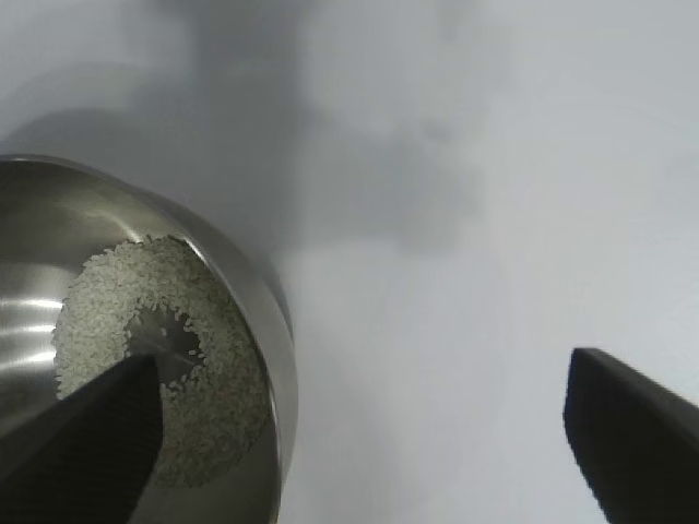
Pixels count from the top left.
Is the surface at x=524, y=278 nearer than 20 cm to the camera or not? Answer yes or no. No.
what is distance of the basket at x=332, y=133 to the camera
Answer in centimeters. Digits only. No basket in view.
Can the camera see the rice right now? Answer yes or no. Yes.
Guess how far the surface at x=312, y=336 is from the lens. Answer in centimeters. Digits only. 27.9
